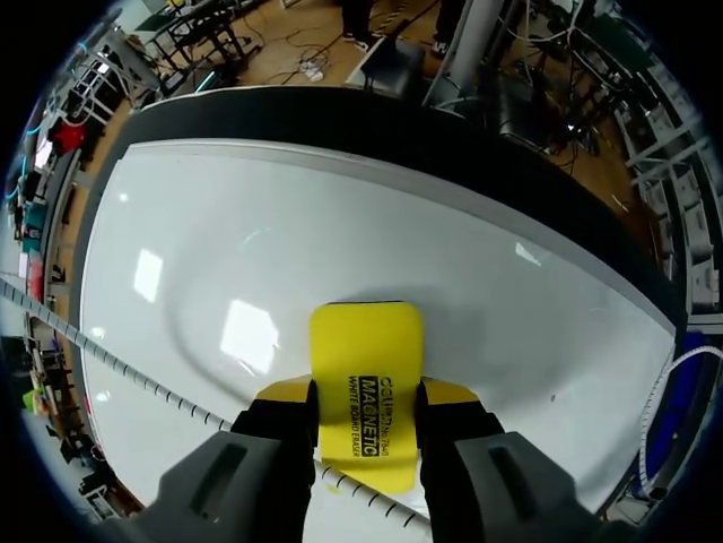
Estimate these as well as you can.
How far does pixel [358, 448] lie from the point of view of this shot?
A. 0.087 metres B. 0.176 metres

A.

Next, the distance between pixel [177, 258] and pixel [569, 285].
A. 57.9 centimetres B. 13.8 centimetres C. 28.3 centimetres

C.

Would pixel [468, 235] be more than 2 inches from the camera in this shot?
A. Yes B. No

A.

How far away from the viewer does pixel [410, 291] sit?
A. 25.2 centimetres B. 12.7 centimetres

B.

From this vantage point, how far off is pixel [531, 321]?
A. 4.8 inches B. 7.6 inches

A.

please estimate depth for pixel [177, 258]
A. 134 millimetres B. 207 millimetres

A.

